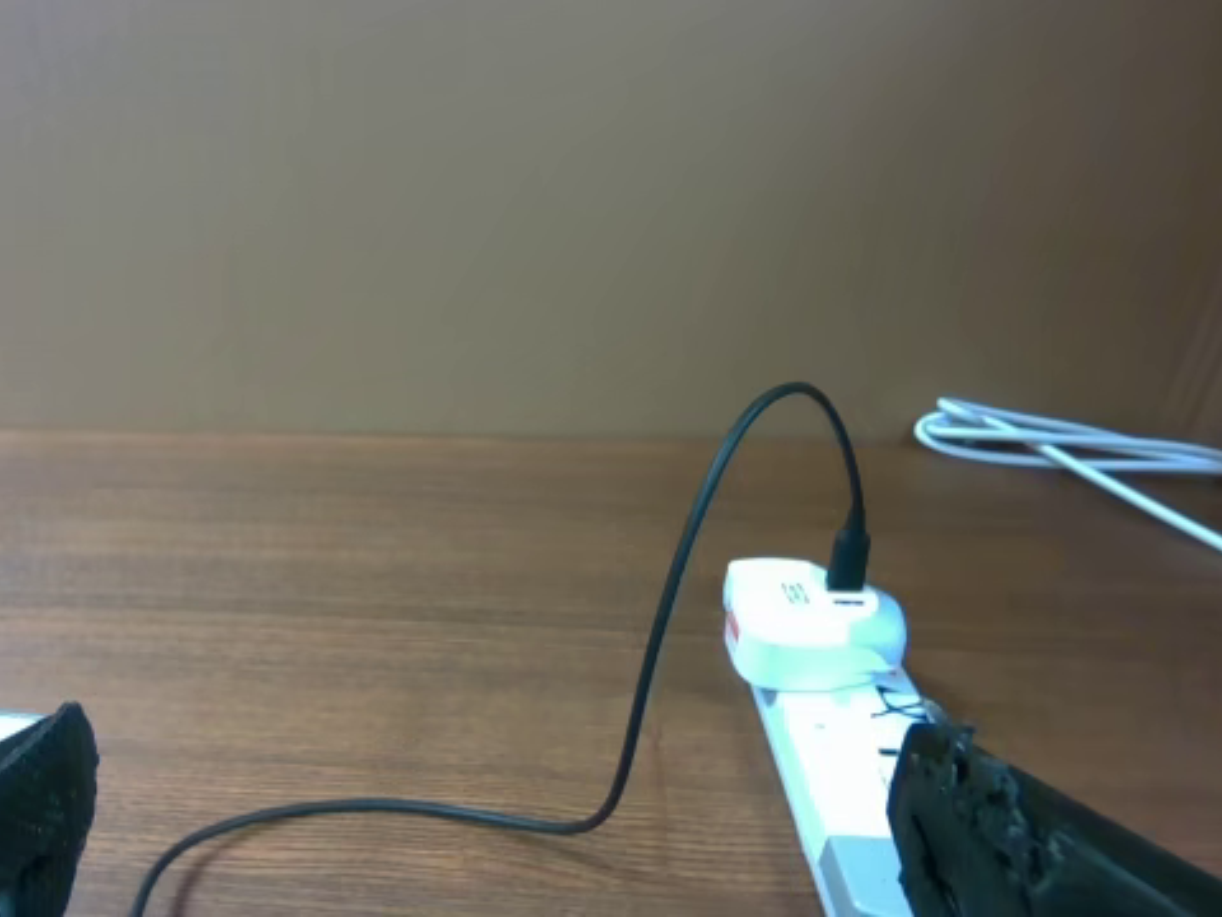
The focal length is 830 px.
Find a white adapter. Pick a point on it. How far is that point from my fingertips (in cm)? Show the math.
Where the fingertips would meet: pixel (494, 760), depth ~ 9.5 cm
White adapter: pixel (813, 638), depth ~ 33.7 cm
Forward = object depth - fingertip depth = 33.7 - 9.5 = 24.2 cm
Right of the fingertips ~ 13.0 cm
Down from the fingertips ~ 3.9 cm
Total distance = sqrt(forward**2 + right**2 + down**2) = sqrt(24.2**2 + 13.0**2 + 3.9**2) = 27.7 cm
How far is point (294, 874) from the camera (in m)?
0.294
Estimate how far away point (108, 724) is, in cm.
36.1
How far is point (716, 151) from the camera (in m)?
0.563
